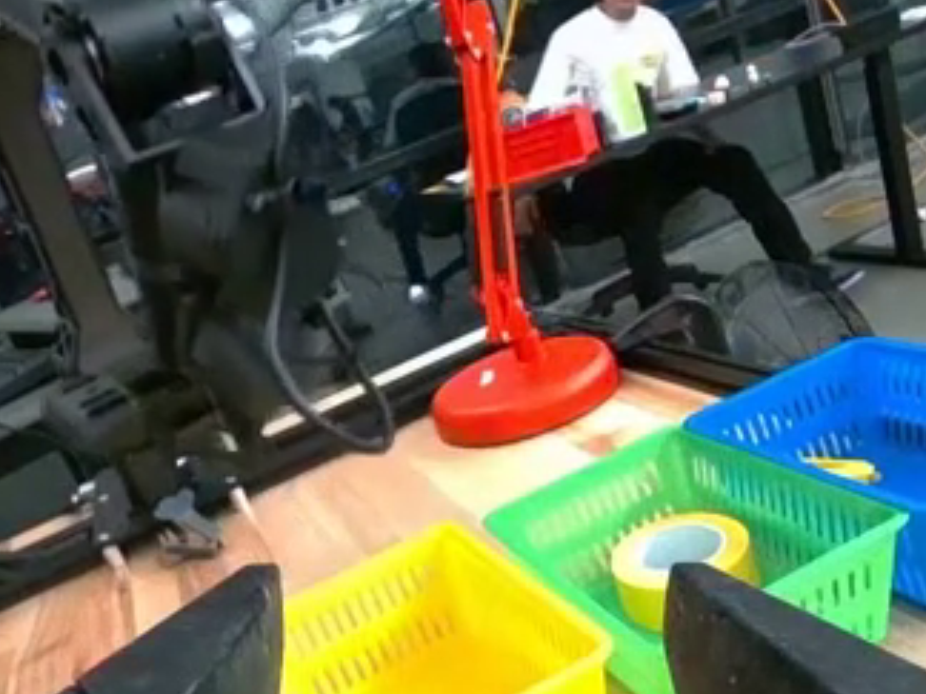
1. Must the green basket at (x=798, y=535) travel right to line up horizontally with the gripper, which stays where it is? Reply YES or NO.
NO
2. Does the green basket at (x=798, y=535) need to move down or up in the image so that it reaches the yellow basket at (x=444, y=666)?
down
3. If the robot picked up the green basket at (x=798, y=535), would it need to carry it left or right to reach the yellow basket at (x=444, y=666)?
left
